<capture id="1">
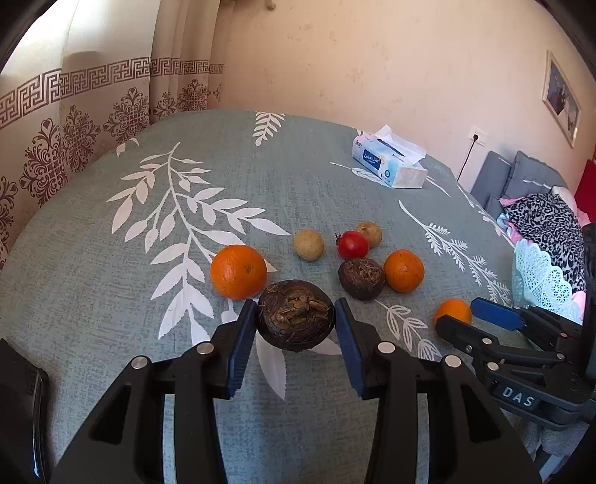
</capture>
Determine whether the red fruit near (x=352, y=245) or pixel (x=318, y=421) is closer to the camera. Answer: Pixel (x=318, y=421).
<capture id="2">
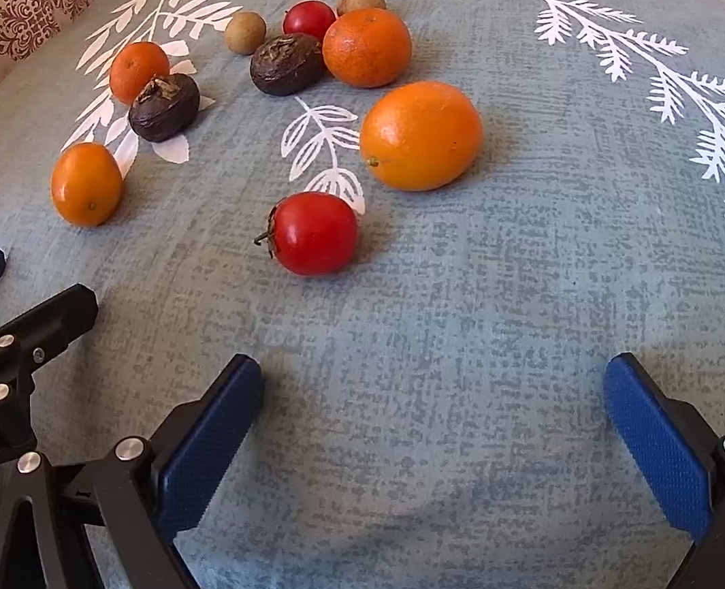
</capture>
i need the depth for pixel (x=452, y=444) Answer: Approximately 4 inches.
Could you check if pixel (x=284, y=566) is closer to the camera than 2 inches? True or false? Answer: False.
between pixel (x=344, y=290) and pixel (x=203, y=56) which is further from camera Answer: Pixel (x=203, y=56).
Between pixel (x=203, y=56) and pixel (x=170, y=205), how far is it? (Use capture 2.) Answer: Approximately 5 inches.
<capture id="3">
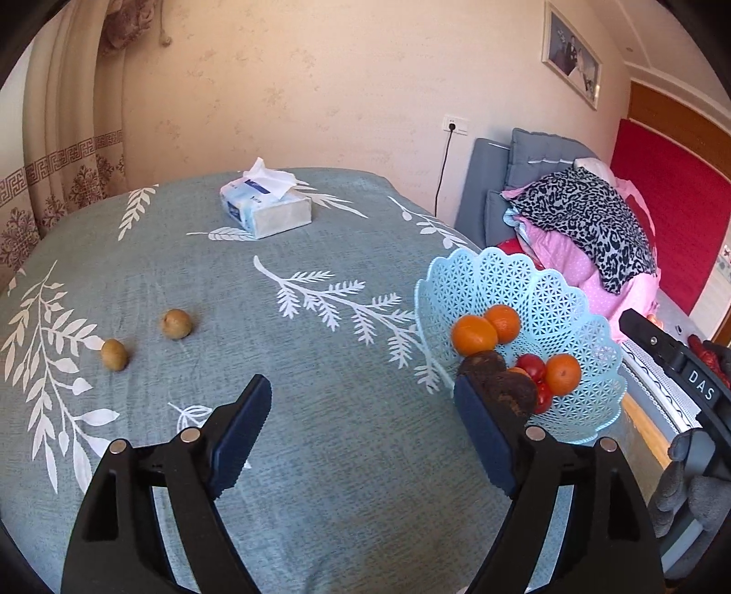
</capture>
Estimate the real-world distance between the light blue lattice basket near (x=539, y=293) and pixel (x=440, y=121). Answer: Approximately 51 inches.
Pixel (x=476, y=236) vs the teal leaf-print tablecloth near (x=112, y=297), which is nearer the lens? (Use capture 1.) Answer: The teal leaf-print tablecloth near (x=112, y=297).
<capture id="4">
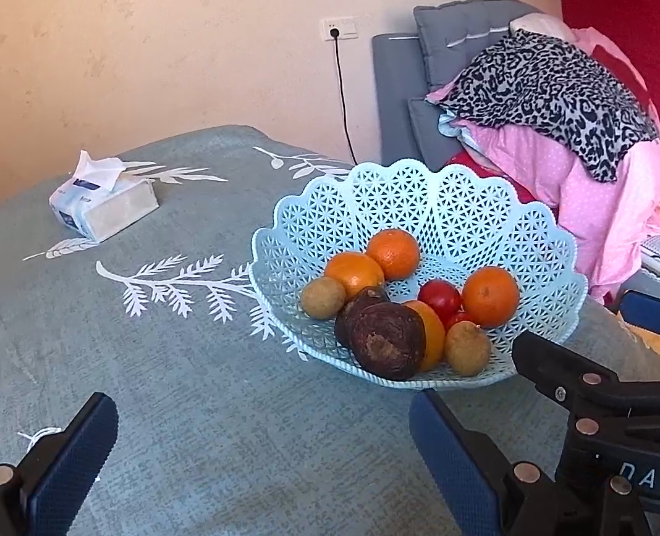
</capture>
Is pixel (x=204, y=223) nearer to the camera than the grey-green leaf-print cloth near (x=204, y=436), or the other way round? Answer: The grey-green leaf-print cloth near (x=204, y=436).
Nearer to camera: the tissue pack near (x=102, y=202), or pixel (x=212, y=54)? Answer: The tissue pack near (x=102, y=202).
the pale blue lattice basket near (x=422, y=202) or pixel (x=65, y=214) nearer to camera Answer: The pale blue lattice basket near (x=422, y=202).
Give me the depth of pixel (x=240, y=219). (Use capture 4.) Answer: Approximately 15 inches.
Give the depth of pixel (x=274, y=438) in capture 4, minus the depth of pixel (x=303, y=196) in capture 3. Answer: -7 inches.
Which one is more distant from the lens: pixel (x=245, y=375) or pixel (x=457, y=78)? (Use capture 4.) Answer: Pixel (x=457, y=78).
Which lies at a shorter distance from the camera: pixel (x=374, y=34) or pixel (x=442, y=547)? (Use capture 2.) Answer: Pixel (x=442, y=547).
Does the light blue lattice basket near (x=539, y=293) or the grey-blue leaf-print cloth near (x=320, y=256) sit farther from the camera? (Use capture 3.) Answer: The grey-blue leaf-print cloth.
